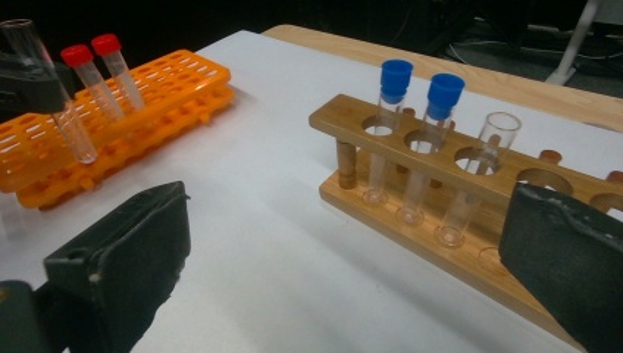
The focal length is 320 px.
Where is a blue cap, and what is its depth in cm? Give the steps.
Pixel: (447, 87)
Edge pixels: (432, 118), (451, 75)
Span in the image = √((451 − 432)² + (118 − 75)²) = 47 px
Real span ≈ 2.3 cm
Distance from the camera = focal length × real span ÷ span in the image = 320 × 2.3 ÷ 47 = 15.7 cm
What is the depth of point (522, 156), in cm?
16.3
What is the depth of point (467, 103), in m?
0.34
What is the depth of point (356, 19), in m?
1.51
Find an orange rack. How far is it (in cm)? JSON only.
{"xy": [187, 91], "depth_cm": 34.7}
